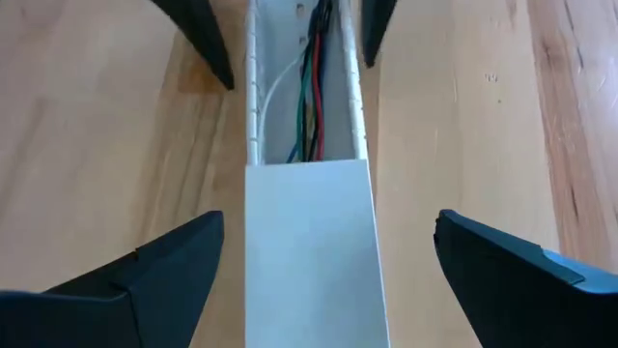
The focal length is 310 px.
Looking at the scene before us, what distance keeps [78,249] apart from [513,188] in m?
0.237

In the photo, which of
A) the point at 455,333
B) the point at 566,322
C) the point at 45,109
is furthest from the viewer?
the point at 45,109

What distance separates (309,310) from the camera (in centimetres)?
10.0

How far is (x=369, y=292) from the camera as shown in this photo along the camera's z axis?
3.96 inches

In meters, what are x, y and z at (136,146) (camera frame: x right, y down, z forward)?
(-0.101, -0.016, 0.184)

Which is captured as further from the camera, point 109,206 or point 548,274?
point 109,206

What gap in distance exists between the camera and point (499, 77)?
0.180 metres

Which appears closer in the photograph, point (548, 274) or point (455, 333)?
point (548, 274)

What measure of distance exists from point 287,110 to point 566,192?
15.1 cm

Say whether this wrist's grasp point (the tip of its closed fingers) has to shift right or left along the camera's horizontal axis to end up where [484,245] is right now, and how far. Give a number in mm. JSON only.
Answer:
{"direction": "right", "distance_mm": 35}

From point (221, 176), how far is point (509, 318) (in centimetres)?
14.5

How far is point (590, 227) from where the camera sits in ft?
0.511

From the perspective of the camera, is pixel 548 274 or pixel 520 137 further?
pixel 520 137

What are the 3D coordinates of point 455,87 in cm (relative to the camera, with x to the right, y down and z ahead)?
(8.6, -5.0, 18.0)

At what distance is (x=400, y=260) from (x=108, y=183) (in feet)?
0.551

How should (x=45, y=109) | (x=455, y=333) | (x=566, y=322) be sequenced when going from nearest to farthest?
(x=566, y=322) < (x=455, y=333) < (x=45, y=109)

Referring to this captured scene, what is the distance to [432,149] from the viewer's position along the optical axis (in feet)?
0.564

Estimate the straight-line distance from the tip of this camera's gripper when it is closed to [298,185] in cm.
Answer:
2.0

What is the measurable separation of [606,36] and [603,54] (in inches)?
0.51

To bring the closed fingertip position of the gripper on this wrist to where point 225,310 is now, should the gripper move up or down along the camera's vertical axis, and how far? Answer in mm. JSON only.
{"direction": "down", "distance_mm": 50}

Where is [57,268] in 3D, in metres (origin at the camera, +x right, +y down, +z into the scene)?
(-0.135, 0.051, 0.167)

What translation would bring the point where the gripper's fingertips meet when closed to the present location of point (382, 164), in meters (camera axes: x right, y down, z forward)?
(0.031, -0.024, 0.063)

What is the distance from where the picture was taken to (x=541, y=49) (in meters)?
0.183

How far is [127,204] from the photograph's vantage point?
175 millimetres

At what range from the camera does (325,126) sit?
5.75 inches

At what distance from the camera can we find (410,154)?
17.2 centimetres

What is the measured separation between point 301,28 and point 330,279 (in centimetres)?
12.4
